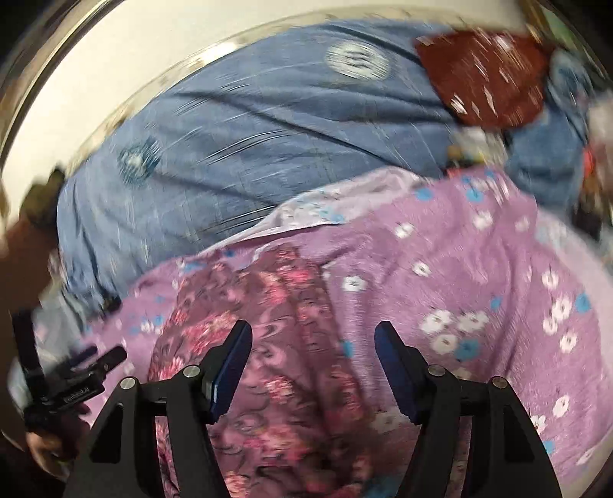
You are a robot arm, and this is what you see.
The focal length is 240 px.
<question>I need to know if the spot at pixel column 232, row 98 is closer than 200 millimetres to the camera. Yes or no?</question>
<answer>No.</answer>
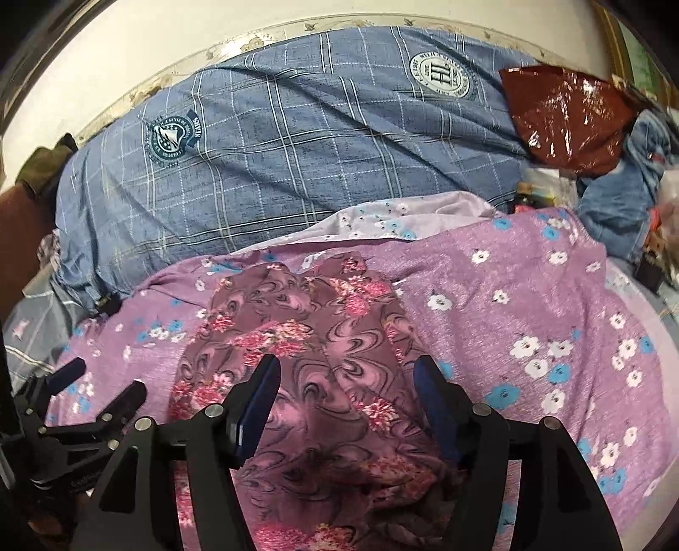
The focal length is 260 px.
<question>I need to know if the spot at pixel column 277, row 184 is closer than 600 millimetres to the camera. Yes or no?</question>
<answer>Yes.</answer>
